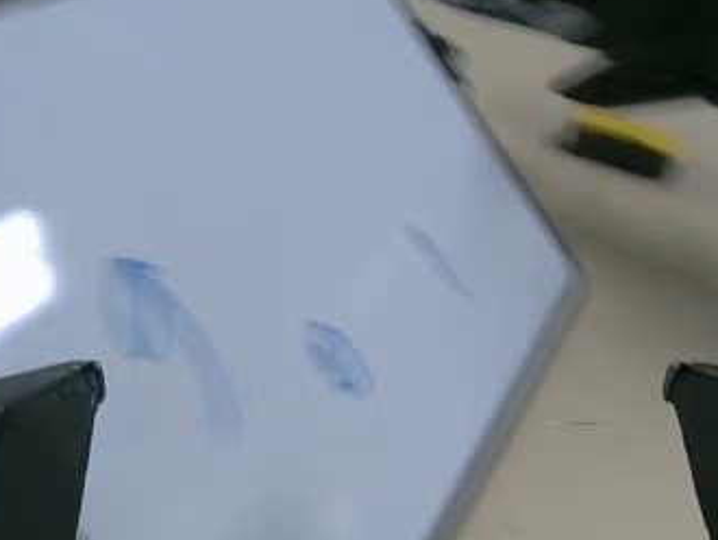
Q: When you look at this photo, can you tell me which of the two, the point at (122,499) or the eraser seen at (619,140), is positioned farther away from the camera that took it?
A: That's the eraser seen at (619,140).
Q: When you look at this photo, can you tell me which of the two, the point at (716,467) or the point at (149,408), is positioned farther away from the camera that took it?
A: That's the point at (149,408).
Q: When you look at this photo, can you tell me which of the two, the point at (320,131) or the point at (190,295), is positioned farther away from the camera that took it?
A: That's the point at (320,131).
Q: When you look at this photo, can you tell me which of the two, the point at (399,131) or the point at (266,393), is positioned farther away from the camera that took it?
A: That's the point at (399,131).
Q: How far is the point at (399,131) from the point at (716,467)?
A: 248 millimetres or so.
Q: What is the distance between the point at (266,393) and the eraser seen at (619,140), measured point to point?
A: roughly 378 millimetres
